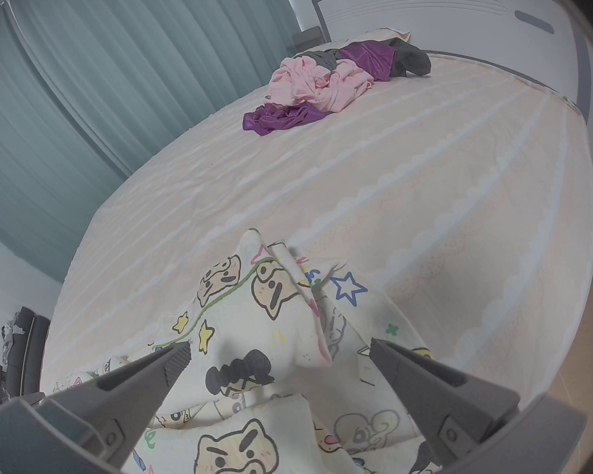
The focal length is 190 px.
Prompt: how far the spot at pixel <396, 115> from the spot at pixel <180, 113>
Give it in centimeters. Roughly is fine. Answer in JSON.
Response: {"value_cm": 147}

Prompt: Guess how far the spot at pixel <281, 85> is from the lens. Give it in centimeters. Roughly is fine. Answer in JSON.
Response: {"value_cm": 40}

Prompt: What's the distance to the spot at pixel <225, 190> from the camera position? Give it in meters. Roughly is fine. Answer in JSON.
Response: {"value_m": 0.29}

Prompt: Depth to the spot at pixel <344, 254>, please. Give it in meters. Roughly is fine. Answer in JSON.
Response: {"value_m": 0.16}

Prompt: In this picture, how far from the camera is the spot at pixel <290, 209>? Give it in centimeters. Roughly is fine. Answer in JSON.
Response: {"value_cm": 21}

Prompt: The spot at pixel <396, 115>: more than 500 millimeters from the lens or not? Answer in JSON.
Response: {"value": false}

